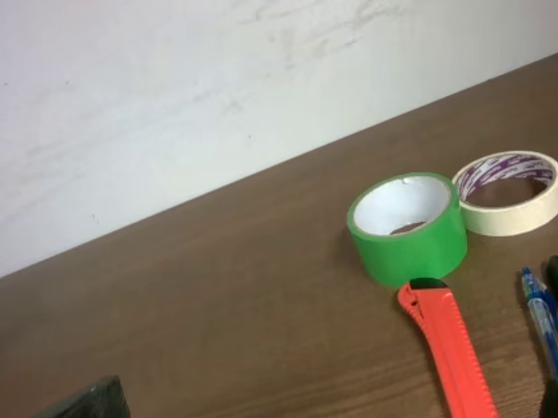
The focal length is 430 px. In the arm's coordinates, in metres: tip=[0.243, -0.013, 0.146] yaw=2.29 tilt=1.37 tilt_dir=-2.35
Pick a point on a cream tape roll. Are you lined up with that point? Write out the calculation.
Cream tape roll: pixel (515, 206)
Where the gripper would land if lowered vertically: below the picture
Gap right in the picture ≈ 0.095 m
Gap up in the picture ≈ 0.227 m
Picture right, in the arm's axes = (cos(yaw), sin(yaw)) = (cos(2.29), sin(2.29)) = (-0.659, 0.752)
Picture up, in the arm's axes = (-sin(yaw), cos(yaw)) = (-0.752, -0.659)
Move = gap right × picture right + gap up × picture up = 0.095 × (-0.659, 0.752) + 0.227 × (-0.752, -0.659) = (-0.233, -0.078) m
New position = tip + move = (0.243, -0.013) + (-0.233, -0.078) = (0.010, -0.091) m
Distance to move = √((-0.233)² + (-0.078)²) = 0.246 m
Lined up (within 0.02 m)? 0.246 ≥ 0.02, so no
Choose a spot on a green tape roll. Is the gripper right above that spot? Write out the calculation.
Green tape roll: pixel (415, 251)
Where the gripper would land if lowered vertically: below the picture
Gap right in the picture ≈ 0.013 m
Gap up in the picture ≈ 0.194 m
Picture right, in the arm's axes = (cos(yaw), sin(yaw)) = (cos(2.29), sin(2.29)) = (-0.659, 0.752)
Picture up, in the arm's axes = (-sin(yaw), cos(yaw)) = (-0.752, -0.659)
Move = gap right × picture right + gap up × picture up = 0.013 × (-0.659, 0.752) + 0.194 × (-0.752, -0.659) = (-0.154, -0.118) m
New position = tip + move = (0.243, -0.013) + (-0.154, -0.118) = (0.089, -0.131) m
Distance to move = √((-0.154)² + (-0.118)²) = 0.194 m
Lined up (within 0.02 m)? 0.194 ≥ 0.02, so no
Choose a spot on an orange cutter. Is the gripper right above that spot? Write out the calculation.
Orange cutter: pixel (461, 374)
Where the gripper would land if lowered vertically: below the picture
Gap right in the picture ≈ 0.022 m
Gap up in the picture ≈ 0.104 m
Picture right, in the arm's axes = (cos(yaw), sin(yaw)) = (cos(2.29), sin(2.29)) = (-0.659, 0.752)
Picture up, in the arm's axes = (-sin(yaw), cos(yaw)) = (-0.752, -0.659)
Move = gap right × picture right + gap up × picture up = 0.022 × (-0.659, 0.752) + 0.104 × (-0.752, -0.659) = (-0.093, -0.052) m
New position = tip + move = (0.243, -0.013) + (-0.093, -0.052) = (0.150, -0.065) m
Distance to move = √((-0.093)² + (-0.052)²) = 0.107 m
Lined up (within 0.02 m)? 0.107 ≥ 0.02, so no
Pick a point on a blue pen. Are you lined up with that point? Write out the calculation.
Blue pen: pixel (542, 321)
Where the gripper would land if lowered vertically: below the picture
Gap right in the picture ≈ 0.079 m
Gap up in the picture ≈ 0.131 m
Picture right, in the arm's axes = (cos(yaw), sin(yaw)) = (cos(2.29), sin(2.29)) = (-0.659, 0.752)
Picture up, in the arm's axes = (-sin(yaw), cos(yaw)) = (-0.752, -0.659)
Move = gap right × picture right + gap up × picture up = 0.079 × (-0.659, 0.752) + 0.131 × (-0.752, -0.659) = (-0.151, -0.027) m
New position = tip + move = (0.243, -0.013) + (-0.151, -0.027) = (0.092, -0.040) m
Distance to move = √((-0.151)² + (-0.027)²) = 0.153 m
Lined up (within 0.02 m)? 0.153 ≥ 0.02, so no
